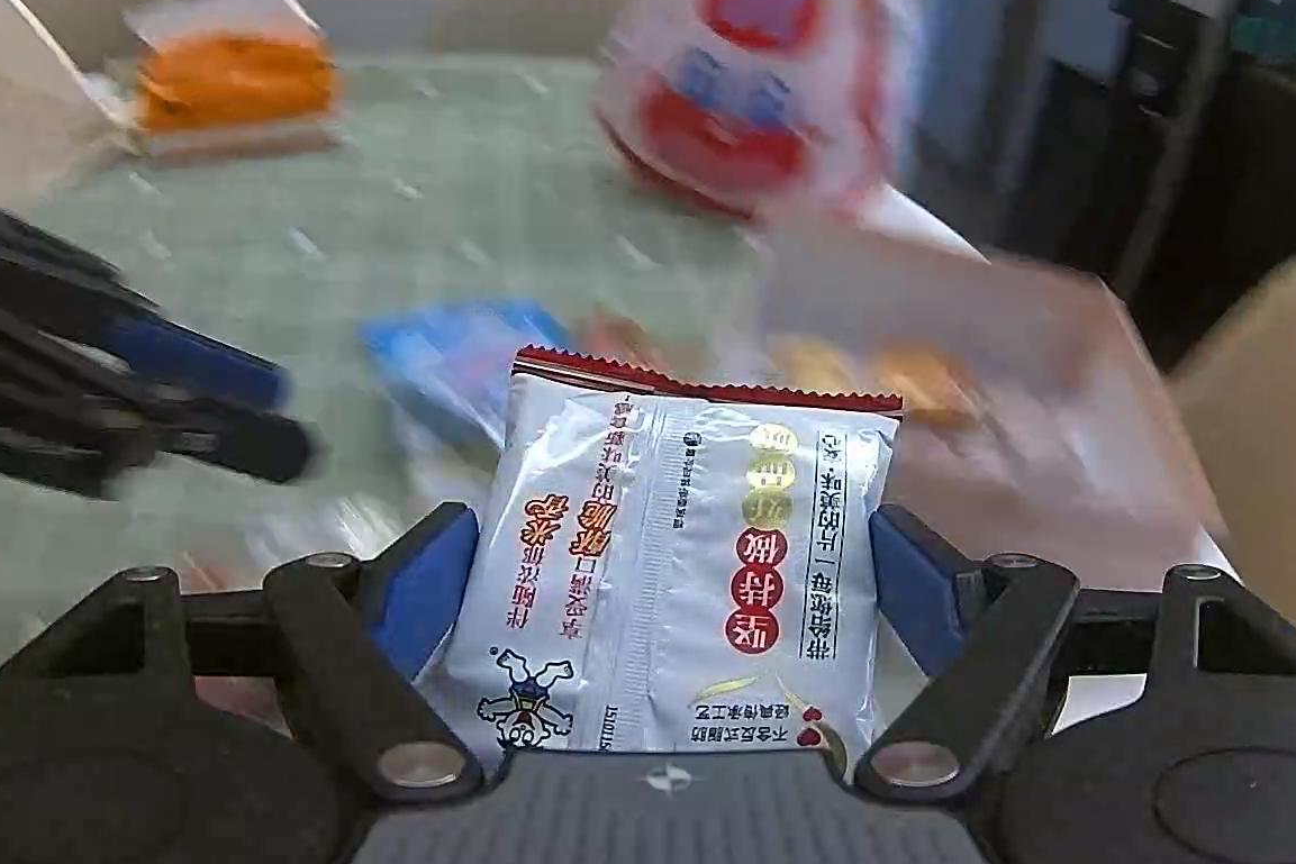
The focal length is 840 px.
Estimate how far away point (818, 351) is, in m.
0.453
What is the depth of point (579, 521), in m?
0.126
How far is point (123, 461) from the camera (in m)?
0.151
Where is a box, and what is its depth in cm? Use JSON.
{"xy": [1054, 354], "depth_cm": 43.8}
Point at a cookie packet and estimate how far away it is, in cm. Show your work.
Location: (673, 588)
Endpoints: (476, 551), (874, 604)
Size in the image = sqrt((874 - 476)^2 + (604 - 551)^2) = 402 px
Real size: about 6.0 cm
Depth = focal length * real size / size in the image = 840 * 6.0 / 402 = 12.5 cm
